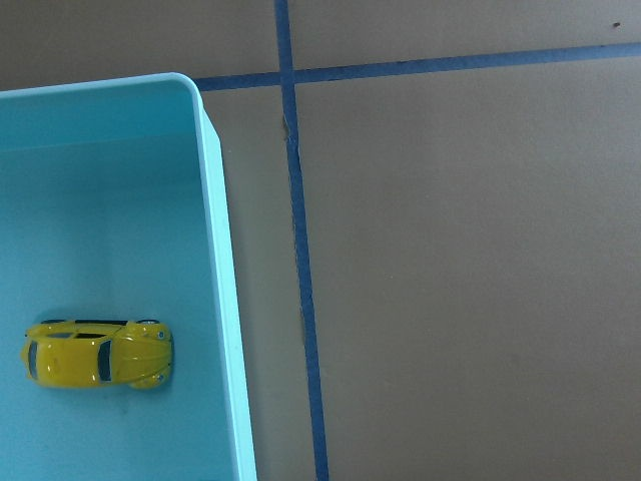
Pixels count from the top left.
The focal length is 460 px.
The extra depth of the spot at (576,249) over the spot at (146,107) is 78 mm.
As the crow flies, the spot at (216,27) to the spot at (13,183) is 196 mm.
Seen from the camera, the spot at (164,153) lies at a depth of 355 mm.
Going straight from the spot at (146,107) to the spot at (29,291) covers 183 mm.
